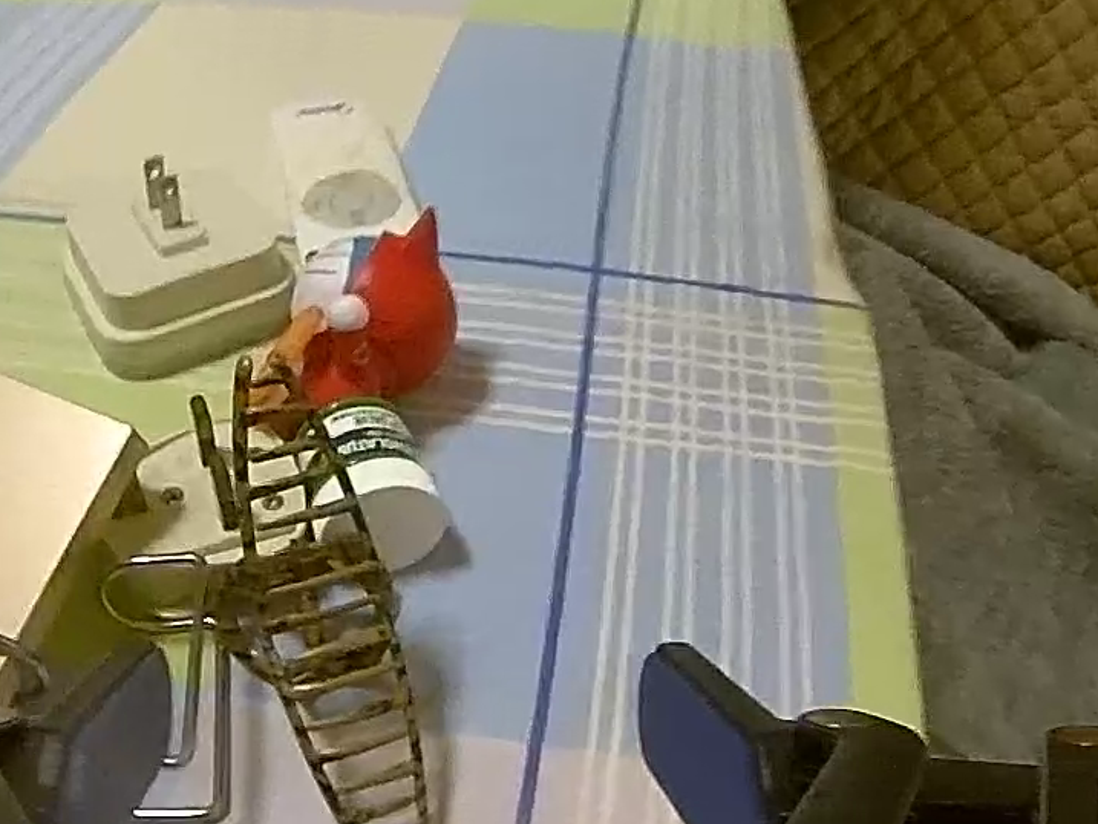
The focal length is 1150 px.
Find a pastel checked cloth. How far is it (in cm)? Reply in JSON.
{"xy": [648, 432], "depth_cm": 31.3}
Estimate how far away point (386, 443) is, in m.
0.271
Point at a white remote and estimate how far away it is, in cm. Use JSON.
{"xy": [342, 163], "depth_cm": 38.7}
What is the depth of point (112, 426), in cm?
25.3
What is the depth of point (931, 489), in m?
0.601
